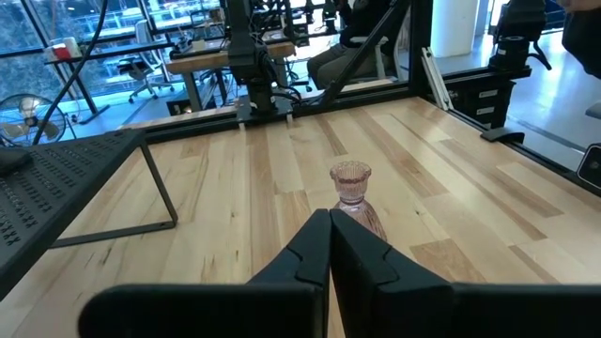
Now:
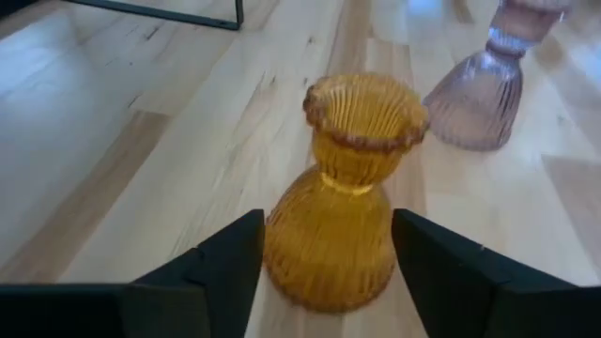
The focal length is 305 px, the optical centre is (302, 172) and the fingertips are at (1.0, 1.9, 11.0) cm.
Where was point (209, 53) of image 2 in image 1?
[159, 253]
